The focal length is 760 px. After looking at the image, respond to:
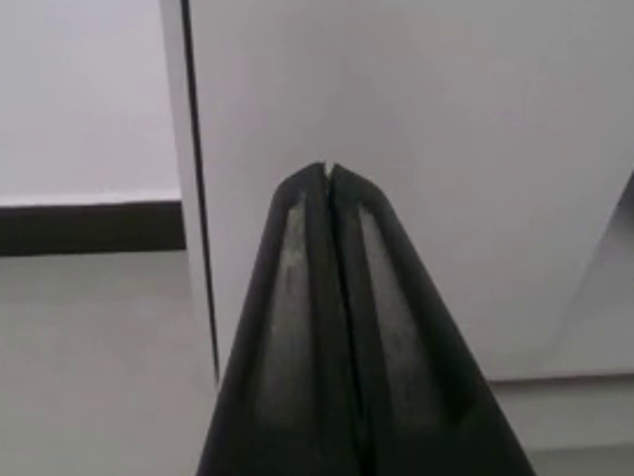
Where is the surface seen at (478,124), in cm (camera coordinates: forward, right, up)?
(34.8, 7.2, 5.1)

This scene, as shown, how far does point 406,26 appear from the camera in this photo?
11.99 inches

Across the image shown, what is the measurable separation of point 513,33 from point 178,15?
136mm

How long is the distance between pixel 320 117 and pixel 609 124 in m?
0.14

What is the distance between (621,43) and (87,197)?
1.537 feet

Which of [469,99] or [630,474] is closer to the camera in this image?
[469,99]

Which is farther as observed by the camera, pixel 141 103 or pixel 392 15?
pixel 141 103

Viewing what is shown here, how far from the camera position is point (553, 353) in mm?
501

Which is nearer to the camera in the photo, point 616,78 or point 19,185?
point 616,78

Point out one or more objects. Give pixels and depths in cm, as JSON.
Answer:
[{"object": "closed door", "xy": [458, 29], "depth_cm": 30.9}]

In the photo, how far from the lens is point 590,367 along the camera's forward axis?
0.52m

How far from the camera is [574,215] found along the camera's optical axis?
0.40 m

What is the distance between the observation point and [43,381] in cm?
61.5

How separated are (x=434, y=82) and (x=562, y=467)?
15.77 inches

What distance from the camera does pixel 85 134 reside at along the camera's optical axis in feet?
2.00

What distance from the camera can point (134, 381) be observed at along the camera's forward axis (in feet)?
2.04

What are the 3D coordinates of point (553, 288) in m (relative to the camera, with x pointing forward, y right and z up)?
(0.447, 0.135, -0.029)

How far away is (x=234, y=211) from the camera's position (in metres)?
0.36
